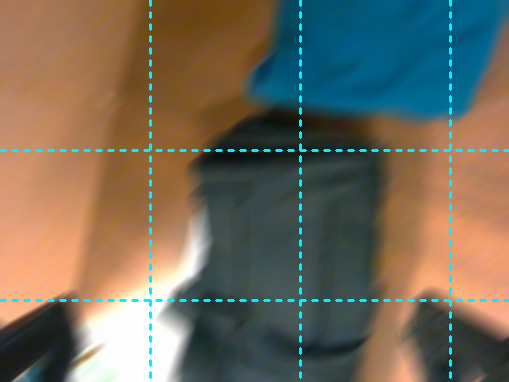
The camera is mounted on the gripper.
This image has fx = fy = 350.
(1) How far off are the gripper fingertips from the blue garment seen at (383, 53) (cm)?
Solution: around 26.4 cm
